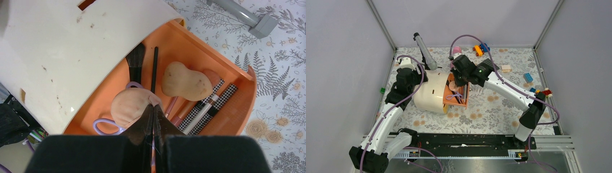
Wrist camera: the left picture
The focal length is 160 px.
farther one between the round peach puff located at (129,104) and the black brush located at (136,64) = The black brush
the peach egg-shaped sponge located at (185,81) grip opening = 3.1 cm
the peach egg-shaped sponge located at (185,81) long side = 5.4 cm
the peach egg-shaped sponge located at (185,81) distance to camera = 15.7 cm
